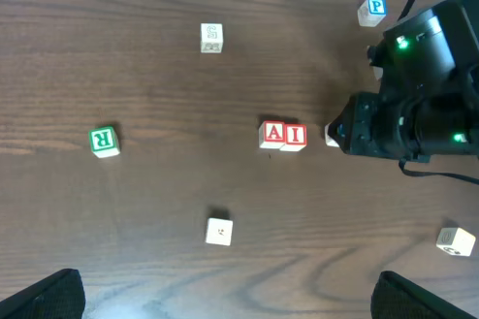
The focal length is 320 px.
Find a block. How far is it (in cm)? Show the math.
Pixel: (457, 240)
Endpoints: (451, 254), (460, 227)
Span in pixels = √((460 - 451)² + (254 - 227)²) = 28 px
True span ≈ 4.0 cm
Depth = focal length · true span / span in pixels = 320 · 4.0 / 28 = 45.7 cm
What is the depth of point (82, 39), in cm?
45.0
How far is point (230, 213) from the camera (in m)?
0.432
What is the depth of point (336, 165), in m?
0.466
